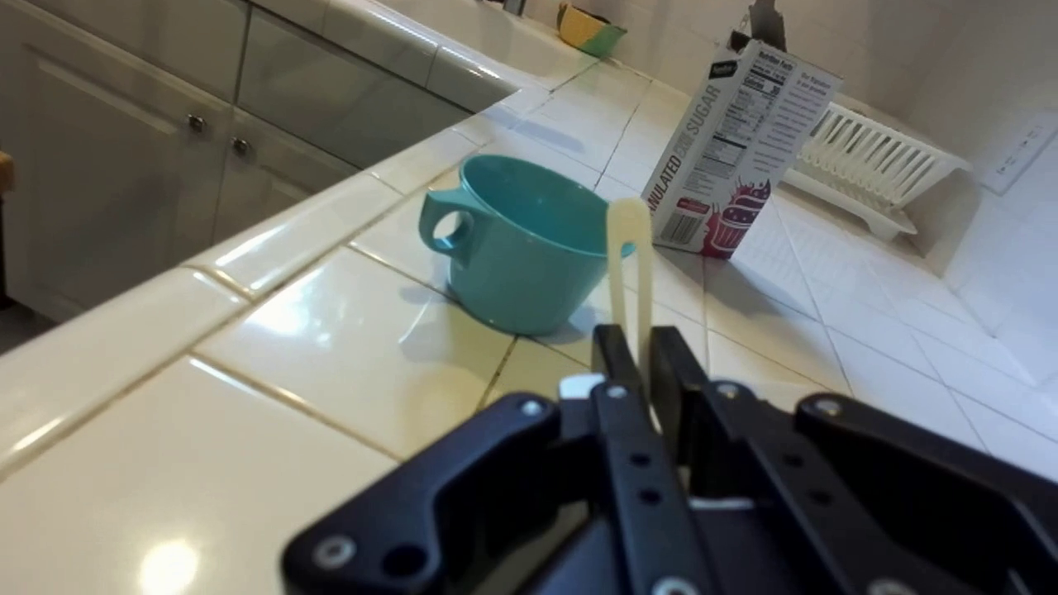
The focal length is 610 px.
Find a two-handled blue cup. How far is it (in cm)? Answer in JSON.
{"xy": [529, 264], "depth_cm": 27.3}
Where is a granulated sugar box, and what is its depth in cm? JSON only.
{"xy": [735, 149], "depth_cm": 46.5}
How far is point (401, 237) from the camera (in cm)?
34.4
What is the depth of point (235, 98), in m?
0.863
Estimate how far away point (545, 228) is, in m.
0.352
